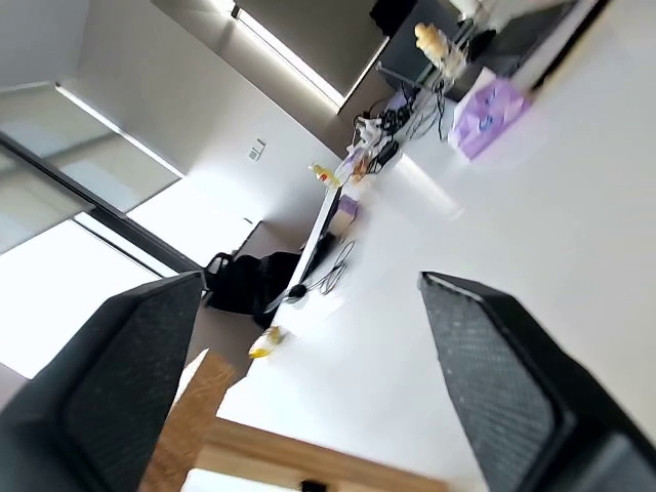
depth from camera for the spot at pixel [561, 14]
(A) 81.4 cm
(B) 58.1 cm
(B) 58.1 cm
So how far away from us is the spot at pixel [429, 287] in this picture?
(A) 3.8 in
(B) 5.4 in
(A) 3.8 in
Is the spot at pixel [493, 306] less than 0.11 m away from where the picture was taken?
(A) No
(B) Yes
(B) Yes
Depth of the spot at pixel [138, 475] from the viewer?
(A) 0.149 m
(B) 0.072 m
(B) 0.072 m
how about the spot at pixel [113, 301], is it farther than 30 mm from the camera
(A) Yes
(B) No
(A) Yes
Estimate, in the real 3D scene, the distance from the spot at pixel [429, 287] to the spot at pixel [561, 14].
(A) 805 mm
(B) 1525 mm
(A) 805 mm
